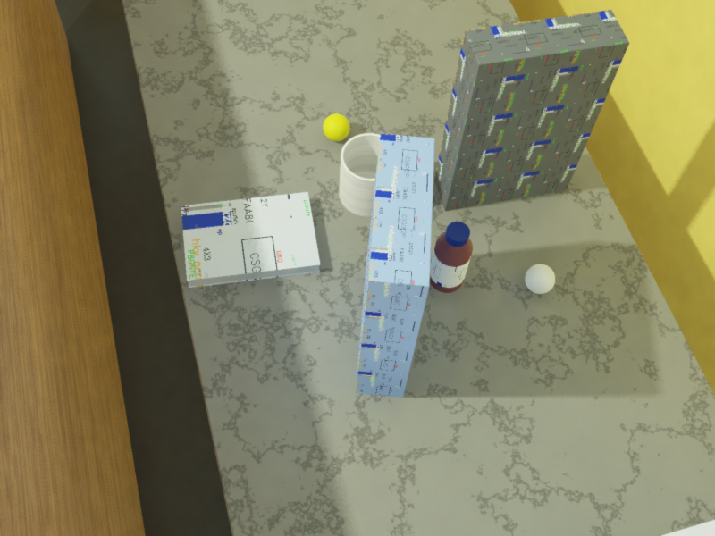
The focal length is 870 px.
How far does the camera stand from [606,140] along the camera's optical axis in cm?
165.2

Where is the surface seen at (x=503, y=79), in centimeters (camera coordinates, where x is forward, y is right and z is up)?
(102.3, 17.2, 22.2)

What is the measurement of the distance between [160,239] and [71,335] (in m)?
0.794

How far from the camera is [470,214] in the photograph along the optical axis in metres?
1.243

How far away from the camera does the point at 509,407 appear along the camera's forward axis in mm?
1095

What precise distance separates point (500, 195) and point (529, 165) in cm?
6.8

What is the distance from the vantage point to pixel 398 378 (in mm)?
1046

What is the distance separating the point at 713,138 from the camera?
4.351 ft

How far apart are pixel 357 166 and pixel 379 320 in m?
0.392

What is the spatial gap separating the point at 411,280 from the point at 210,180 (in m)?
0.498

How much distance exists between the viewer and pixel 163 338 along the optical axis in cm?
206.7

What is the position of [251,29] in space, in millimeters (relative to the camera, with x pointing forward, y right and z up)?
(1410, -171, 385)

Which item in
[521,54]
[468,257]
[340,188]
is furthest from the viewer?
[340,188]

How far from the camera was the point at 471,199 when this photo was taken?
1.234 m

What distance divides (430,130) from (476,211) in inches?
6.21

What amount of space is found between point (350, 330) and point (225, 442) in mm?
217

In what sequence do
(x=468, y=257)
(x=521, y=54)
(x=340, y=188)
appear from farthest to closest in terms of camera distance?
(x=340, y=188)
(x=468, y=257)
(x=521, y=54)

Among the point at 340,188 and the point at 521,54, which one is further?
the point at 340,188

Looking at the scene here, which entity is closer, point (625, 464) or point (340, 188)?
point (625, 464)

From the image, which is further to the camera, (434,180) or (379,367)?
(434,180)

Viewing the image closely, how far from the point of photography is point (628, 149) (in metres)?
1.579

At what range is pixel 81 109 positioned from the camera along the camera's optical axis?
2.412m

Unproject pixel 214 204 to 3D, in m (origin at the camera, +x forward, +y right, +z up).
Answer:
(1.208, -0.199, 0.089)
